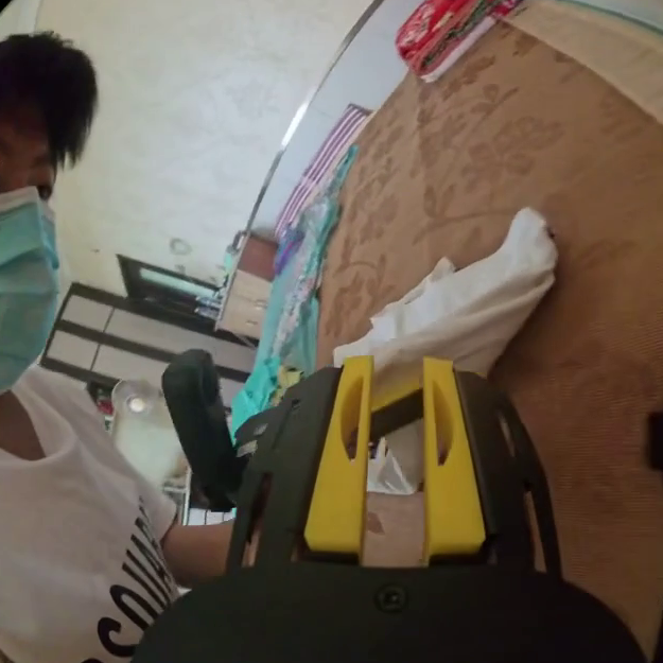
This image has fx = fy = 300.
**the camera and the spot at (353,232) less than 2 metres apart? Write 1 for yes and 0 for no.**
1

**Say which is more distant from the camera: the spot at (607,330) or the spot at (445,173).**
The spot at (445,173)

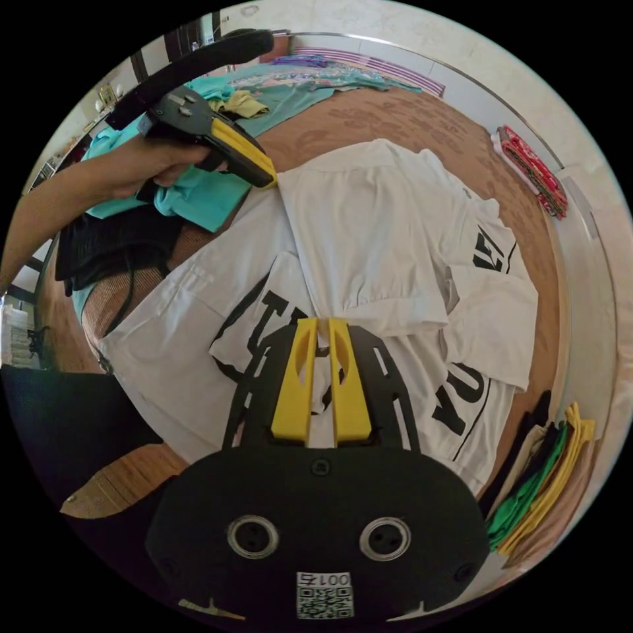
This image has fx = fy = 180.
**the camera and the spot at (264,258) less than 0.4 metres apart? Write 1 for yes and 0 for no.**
1

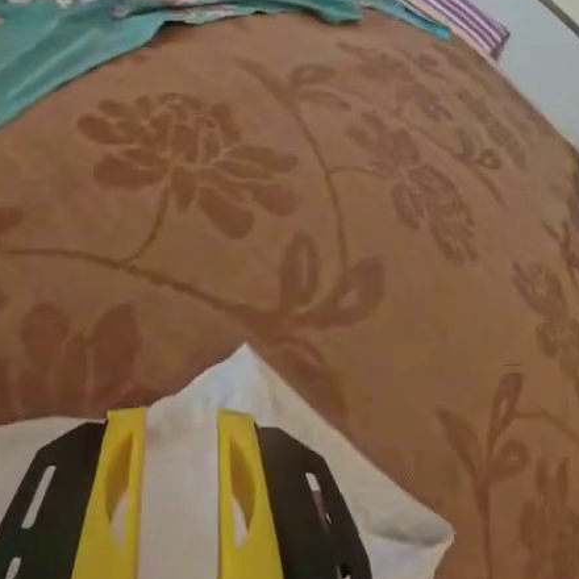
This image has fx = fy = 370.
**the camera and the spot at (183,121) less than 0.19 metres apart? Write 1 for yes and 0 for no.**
0

